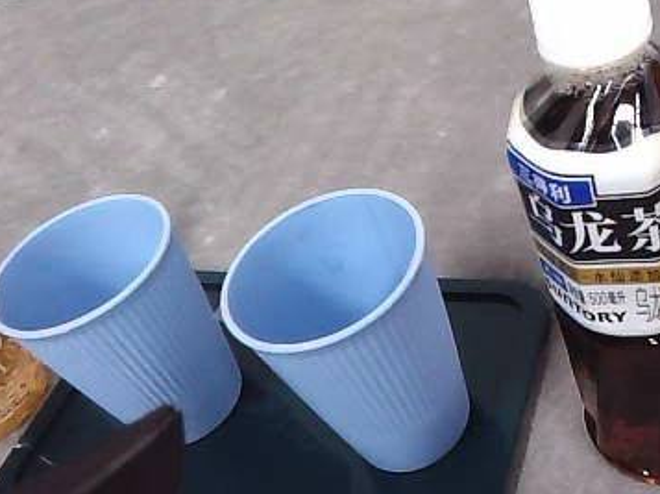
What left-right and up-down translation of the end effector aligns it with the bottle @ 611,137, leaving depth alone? Right by 42 millimetres; up by 14 millimetres.
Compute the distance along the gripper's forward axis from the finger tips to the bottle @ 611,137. 112 millimetres.
